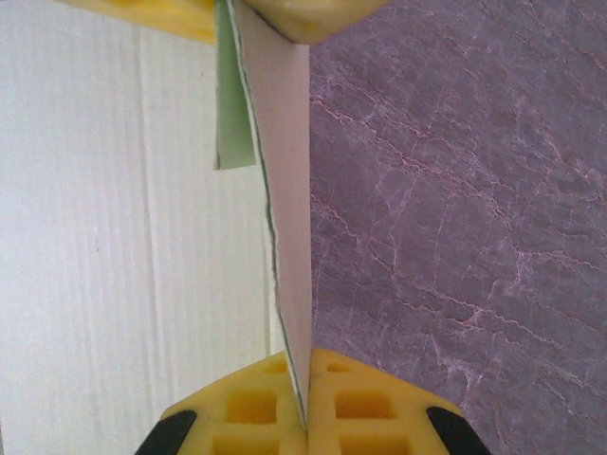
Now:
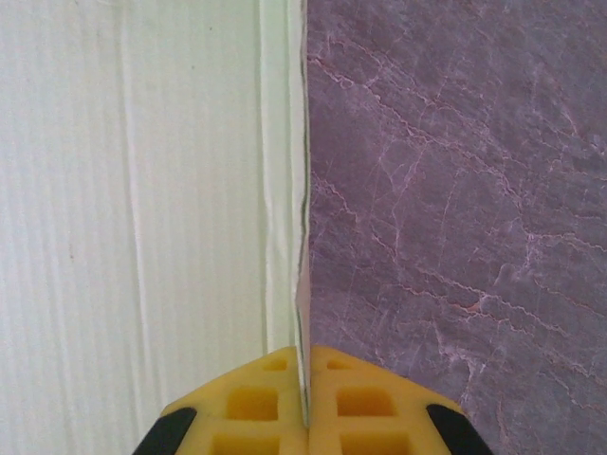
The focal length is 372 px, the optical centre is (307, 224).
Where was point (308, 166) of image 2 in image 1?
[313, 194]
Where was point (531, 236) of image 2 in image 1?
[521, 254]
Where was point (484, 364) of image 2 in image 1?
[480, 375]
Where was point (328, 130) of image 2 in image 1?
[330, 162]
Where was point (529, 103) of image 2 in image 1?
[514, 132]
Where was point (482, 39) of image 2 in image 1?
[467, 76]
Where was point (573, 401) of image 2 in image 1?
[569, 411]
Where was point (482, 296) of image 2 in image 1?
[476, 310]
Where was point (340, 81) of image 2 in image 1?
[339, 119]
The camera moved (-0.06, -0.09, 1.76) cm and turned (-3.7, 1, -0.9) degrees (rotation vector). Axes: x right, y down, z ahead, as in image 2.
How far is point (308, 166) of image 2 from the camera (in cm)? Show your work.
Same point in image 1: (313, 194)
Lens distortion: small
Without the rotation = (313, 194) rotated by (3.7, -1, 0.9) degrees = (307, 170)
Disparity in y = 170 - 166 = 4 px, too small to triangulate
Estimated depth: about 15.4 cm
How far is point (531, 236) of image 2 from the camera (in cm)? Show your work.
Same point in image 1: (521, 254)
Lens distortion: small
Without the rotation = (521, 254) rotated by (3.7, -1, 0.9) degrees = (511, 233)
Disparity in x = 511 - 531 = -20 px
Pixels from centre = 511 - 307 = 204 px
Depth = (focal length * move right - pixels from centre * move ahead) / disparity = (372 * (-0.06) - 204 * 1.76) / (-20) = (-22.32 - 359.04) / (-20) = -381.36 / (-20) = 19.1 cm
